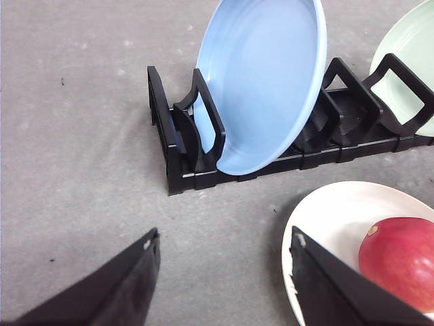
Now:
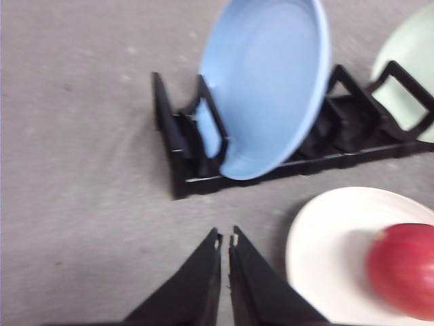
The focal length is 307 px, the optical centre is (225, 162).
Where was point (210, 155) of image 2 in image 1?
[206, 150]
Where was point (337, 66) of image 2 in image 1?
[334, 59]
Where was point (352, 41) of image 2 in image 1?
[351, 34]
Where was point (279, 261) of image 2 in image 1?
[271, 256]
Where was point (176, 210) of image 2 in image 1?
[171, 205]
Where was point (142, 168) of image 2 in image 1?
[138, 163]
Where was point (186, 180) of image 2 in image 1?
[182, 176]
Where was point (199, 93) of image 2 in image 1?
[196, 87]
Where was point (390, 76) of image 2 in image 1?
[389, 70]
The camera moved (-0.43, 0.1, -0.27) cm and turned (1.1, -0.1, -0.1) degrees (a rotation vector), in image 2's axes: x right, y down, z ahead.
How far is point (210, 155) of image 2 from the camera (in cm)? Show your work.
In image 1: (206, 150)
Lens distortion: small
With the camera's turn undone = (206, 150) rotated by (-1.1, 0.1, 0.1) degrees = (207, 156)
Disparity in x = 207 - 210 = -3 px, too small to triangulate
Estimated depth ≈ 35.3 cm
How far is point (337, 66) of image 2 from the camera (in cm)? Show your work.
In image 1: (334, 59)
Lens distortion: small
With the camera's turn undone = (334, 59) rotated by (-1.1, 0.1, 0.1) degrees = (334, 66)
Disparity in x = 334 - 337 = -3 px, too small to triangulate
Estimated depth ≈ 40.8 cm
